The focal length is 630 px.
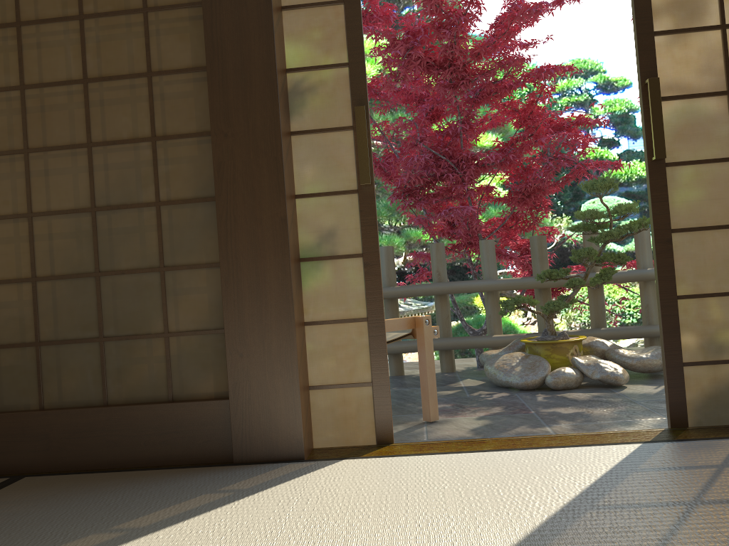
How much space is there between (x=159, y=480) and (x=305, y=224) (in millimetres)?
1057

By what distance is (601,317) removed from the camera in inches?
192

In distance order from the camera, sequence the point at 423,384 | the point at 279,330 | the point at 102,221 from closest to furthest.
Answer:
1. the point at 279,330
2. the point at 102,221
3. the point at 423,384

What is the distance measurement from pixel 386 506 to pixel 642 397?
7.45 ft

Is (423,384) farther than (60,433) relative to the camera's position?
Yes

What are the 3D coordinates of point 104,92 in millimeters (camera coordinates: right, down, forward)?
(-1002, -695, 2432)

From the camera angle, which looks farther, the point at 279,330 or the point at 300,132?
the point at 300,132

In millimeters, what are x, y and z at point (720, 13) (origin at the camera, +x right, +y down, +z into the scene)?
(1334, -974, 2363)

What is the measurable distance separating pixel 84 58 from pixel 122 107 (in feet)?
0.80

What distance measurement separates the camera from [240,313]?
2.28 metres

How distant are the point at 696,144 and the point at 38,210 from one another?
2519 mm

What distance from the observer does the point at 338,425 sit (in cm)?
245

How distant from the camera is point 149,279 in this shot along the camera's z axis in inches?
94.6

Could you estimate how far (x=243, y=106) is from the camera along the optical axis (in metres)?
2.29

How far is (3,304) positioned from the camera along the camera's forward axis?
8.02ft

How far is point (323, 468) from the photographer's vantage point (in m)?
2.11

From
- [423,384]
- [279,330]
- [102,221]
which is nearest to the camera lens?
[279,330]

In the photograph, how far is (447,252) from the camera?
5.78 m

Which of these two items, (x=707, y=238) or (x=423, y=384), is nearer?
(x=707, y=238)

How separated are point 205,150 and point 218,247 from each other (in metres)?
0.39

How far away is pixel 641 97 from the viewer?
7.79ft

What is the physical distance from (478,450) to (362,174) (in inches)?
43.2

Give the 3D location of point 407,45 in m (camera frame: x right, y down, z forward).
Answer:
(0.32, -1.69, 4.67)
